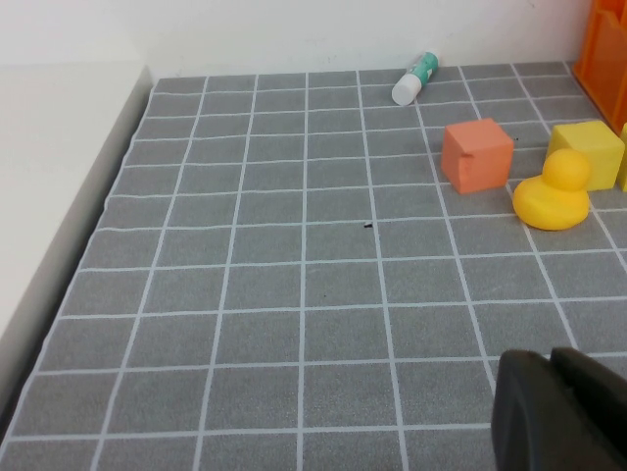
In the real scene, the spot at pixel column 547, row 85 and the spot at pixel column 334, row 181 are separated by 9.1 inches, point to point.
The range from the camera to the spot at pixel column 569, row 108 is 19.6 inches.
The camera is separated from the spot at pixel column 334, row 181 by 17.2 inches.
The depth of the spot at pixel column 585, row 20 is 21.3 inches.
